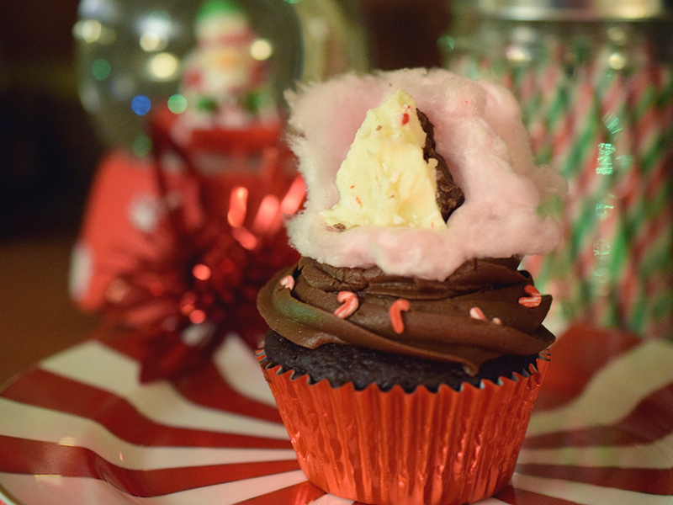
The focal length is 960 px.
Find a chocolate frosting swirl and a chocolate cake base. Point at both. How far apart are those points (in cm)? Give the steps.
Chocolate frosting swirl: at (424, 313), depth ≈ 21.9 cm
Chocolate cake base: at (383, 365), depth ≈ 22.3 cm
Gap in the image plane ≈ 1.5 cm
Depth gap = 22.3 - 21.9 = 0.4 cm
Distance = √(gap in the image plane² + depth gap²) = √(1.5² + 0.4²) = 1.6 cm
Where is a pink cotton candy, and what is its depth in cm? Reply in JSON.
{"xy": [467, 155], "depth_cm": 22.6}
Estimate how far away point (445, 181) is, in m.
0.226
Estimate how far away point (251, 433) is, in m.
0.275
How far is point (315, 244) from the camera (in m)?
0.230
